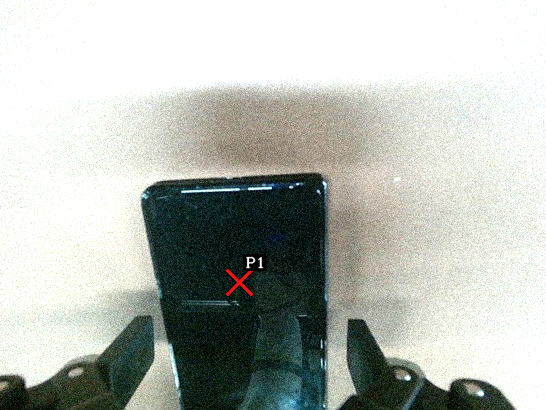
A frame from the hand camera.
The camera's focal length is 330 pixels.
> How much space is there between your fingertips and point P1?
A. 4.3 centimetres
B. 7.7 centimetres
A. 4.3 centimetres
